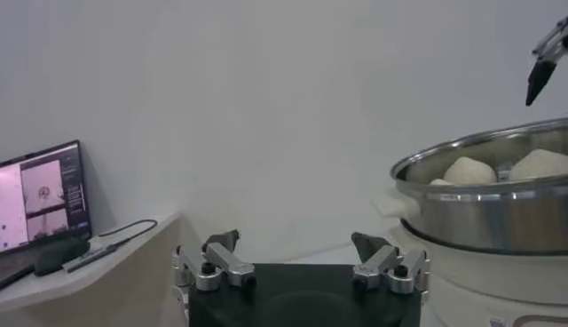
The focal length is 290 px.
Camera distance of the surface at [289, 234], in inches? 29.6in
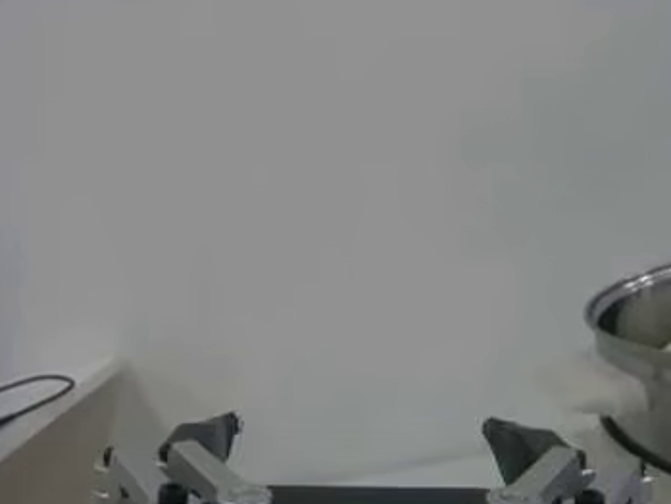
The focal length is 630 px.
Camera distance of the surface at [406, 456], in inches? 29.5in
